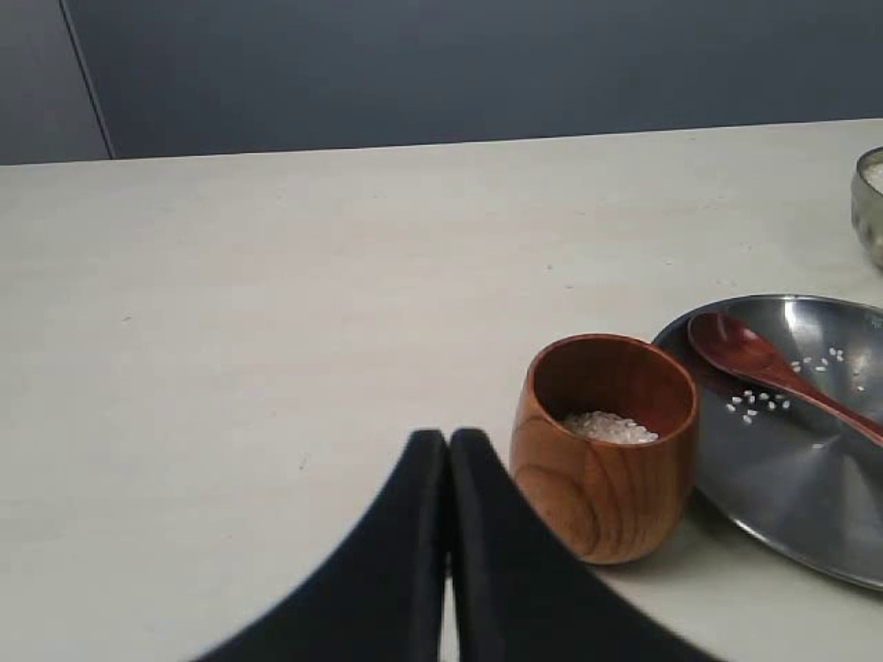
In the depth comparison of the spoon at column 722, row 338 and the bowl at column 611, row 497, the closer one is the bowl.
In reality, the bowl at column 611, row 497 is 70 millimeters wide.
In the real scene, the bowl at column 611, row 497 and the spoon at column 722, row 338 are separated by 187 millimeters, point to point.
